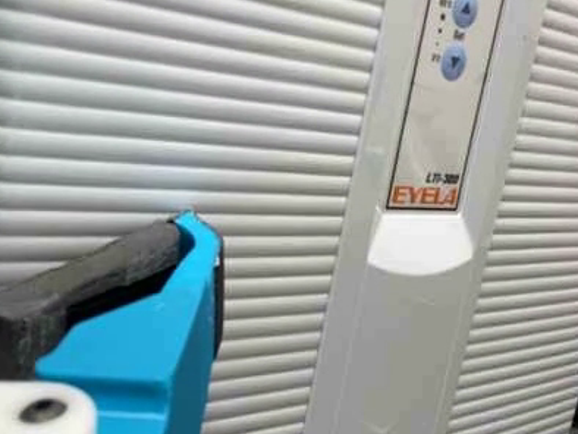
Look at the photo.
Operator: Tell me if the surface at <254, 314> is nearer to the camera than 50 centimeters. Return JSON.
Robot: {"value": true}
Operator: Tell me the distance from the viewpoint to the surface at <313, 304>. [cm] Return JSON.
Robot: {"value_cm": 22.6}
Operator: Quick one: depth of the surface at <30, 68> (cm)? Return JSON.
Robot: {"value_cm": 15.6}
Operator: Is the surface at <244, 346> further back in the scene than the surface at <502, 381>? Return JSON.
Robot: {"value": false}
